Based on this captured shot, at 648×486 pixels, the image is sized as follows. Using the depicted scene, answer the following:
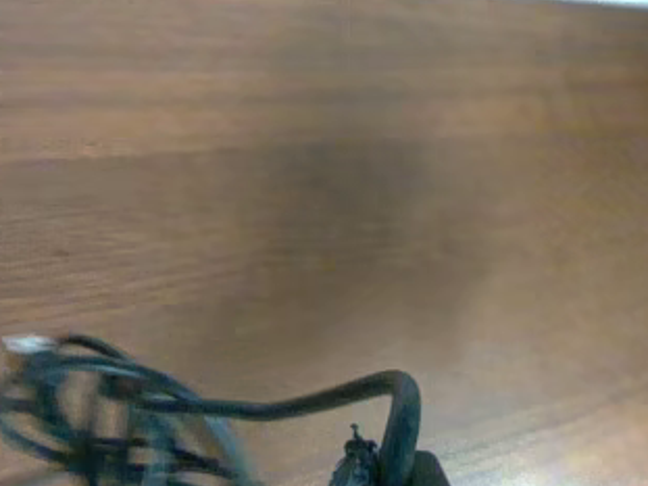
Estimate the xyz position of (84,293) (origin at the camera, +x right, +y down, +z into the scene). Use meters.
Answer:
(-0.144, 0.030, 0.430)

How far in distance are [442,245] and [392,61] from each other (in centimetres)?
16.5

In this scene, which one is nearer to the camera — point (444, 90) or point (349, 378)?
point (349, 378)

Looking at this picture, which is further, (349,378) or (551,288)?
(551,288)

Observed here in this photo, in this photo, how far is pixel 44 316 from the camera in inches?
16.43

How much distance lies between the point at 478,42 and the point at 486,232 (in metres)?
0.19

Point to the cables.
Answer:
(121, 478)

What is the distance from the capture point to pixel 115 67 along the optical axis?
47.7cm

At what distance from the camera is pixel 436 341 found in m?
0.52

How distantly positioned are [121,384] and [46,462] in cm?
5.6

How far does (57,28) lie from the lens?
0.47m

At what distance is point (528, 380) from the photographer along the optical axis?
1.793 ft

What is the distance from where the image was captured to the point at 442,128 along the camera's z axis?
58.2 cm

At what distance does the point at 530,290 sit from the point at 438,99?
0.611 feet

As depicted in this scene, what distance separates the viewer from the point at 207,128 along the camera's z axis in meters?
0.49

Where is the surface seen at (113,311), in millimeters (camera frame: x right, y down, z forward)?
(-127, 42, 433)

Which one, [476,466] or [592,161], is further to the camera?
[592,161]

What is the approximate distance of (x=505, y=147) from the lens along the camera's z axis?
605mm
